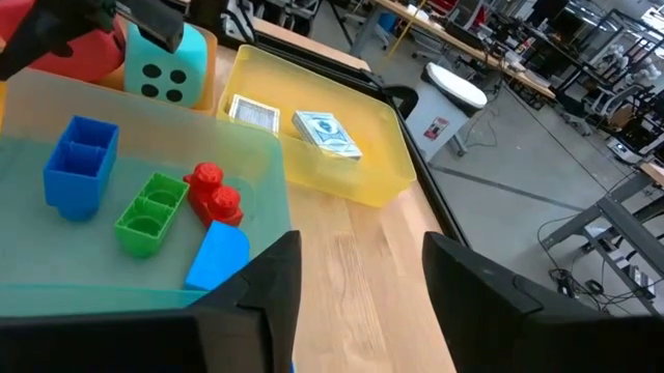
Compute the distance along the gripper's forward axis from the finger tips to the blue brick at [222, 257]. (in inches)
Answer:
Approximately 5.2 inches.
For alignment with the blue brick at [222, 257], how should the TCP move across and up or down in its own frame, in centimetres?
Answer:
Shift 9.9 centimetres to the left and 8.7 centimetres down.
